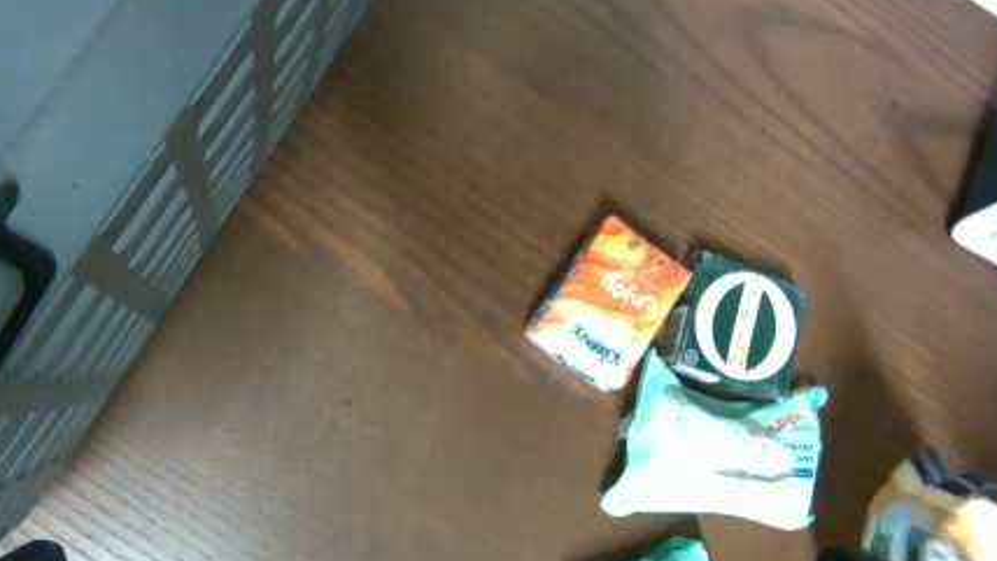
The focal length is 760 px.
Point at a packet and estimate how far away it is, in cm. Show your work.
Pixel: (723, 455)
Edges: (626, 432), (815, 471)
Apparent size = √((815 − 626)² + (471 − 432)²) = 193 px
Actual size ≈ 9.8 cm
Depth = focal length × actual size ÷ apparent size = 760 × 9.8 ÷ 193 = 38.6 cm
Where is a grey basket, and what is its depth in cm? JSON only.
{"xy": [138, 136], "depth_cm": 10.9}
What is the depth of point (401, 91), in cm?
39.8
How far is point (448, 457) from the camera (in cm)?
37.8
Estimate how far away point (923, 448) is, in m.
0.42
